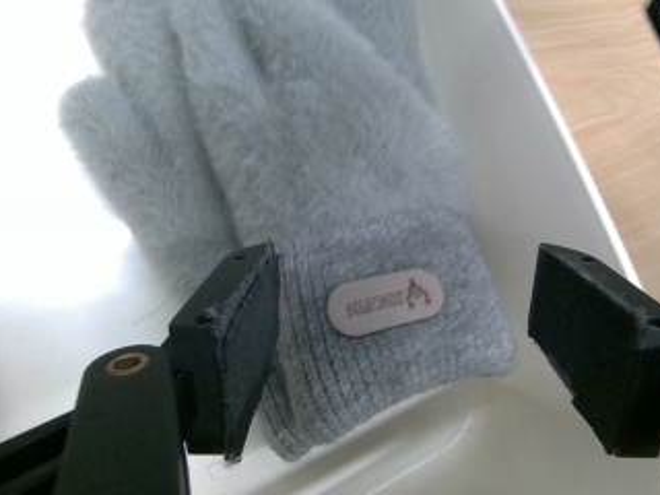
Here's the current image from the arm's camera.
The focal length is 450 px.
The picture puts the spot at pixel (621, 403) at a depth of 68 millimetres.
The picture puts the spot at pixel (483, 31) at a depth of 161 millimetres.
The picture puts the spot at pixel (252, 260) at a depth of 92 millimetres.
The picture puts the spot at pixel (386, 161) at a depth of 155 millimetres.
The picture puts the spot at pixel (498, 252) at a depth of 175 millimetres.
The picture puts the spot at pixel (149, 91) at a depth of 178 millimetres.
